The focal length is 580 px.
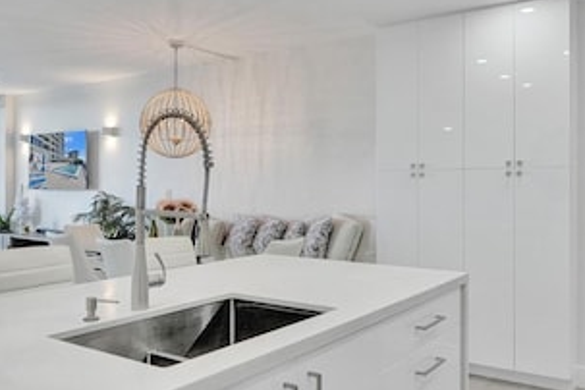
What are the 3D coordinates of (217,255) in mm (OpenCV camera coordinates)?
(-724, 569, 5517)

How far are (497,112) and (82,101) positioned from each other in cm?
523

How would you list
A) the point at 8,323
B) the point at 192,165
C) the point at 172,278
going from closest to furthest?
the point at 8,323
the point at 172,278
the point at 192,165

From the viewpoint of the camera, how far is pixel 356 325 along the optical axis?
5.38 feet

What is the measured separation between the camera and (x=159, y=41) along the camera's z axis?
4.85 metres

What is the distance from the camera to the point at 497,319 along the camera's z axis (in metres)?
3.87

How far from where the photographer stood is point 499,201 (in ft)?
12.6

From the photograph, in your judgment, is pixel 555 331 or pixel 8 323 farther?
pixel 555 331

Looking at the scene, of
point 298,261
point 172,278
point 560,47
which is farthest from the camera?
point 560,47

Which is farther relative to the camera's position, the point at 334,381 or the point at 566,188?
the point at 566,188

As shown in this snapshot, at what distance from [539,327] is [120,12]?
347cm

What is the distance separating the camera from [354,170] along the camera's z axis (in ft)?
16.4

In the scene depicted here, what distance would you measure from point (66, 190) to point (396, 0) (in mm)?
5137

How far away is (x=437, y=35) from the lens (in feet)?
13.3

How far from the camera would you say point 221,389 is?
117 cm

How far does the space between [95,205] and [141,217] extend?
5.37 m

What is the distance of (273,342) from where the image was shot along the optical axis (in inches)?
54.0

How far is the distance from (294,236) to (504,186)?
1.89 meters

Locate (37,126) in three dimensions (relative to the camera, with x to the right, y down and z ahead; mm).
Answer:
(-3434, -930, 7622)

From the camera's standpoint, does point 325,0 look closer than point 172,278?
No

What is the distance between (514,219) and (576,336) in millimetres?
843

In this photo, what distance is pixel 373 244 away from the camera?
4.85 meters

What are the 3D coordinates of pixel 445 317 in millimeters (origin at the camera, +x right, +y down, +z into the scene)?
(568, 455, 2223)
